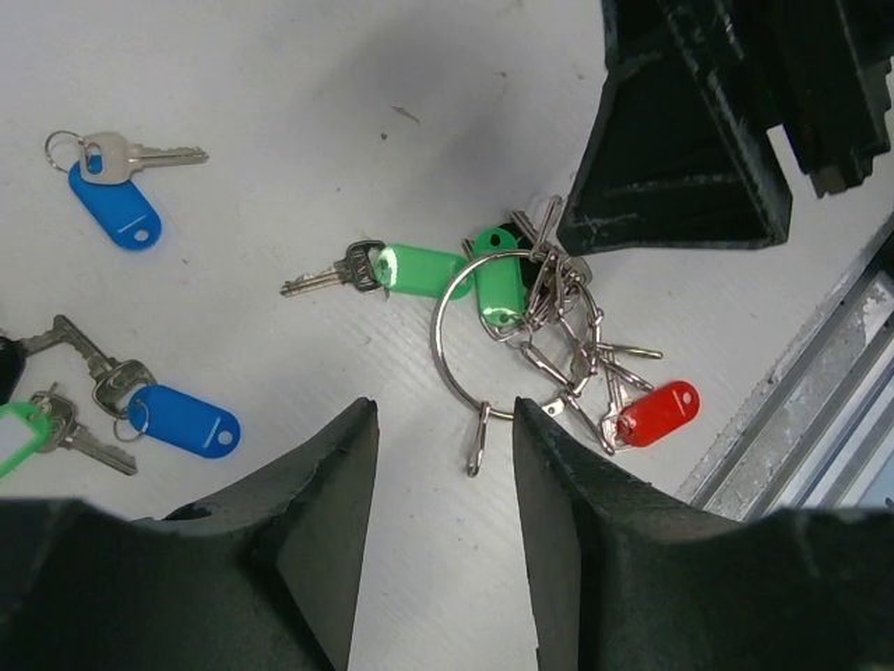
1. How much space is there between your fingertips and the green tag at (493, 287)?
Approximately 0.127 metres
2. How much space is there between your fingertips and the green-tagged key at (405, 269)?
Approximately 0.124 metres
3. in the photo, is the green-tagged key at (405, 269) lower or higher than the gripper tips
Higher
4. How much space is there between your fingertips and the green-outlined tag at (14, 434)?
Approximately 0.196 metres
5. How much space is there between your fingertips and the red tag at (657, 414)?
Approximately 0.168 metres
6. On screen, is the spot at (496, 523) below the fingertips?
Yes
